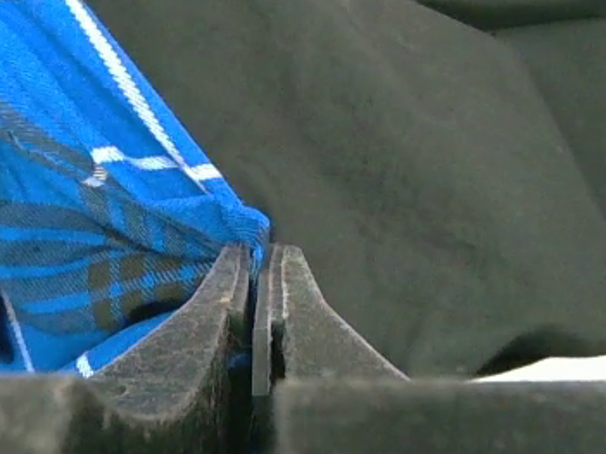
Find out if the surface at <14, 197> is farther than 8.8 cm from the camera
Yes

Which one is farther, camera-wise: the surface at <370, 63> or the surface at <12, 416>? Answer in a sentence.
The surface at <370, 63> is deeper.

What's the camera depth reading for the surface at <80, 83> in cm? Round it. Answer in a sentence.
I'd say 15 cm.

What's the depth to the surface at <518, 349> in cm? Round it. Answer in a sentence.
It's about 25 cm away.

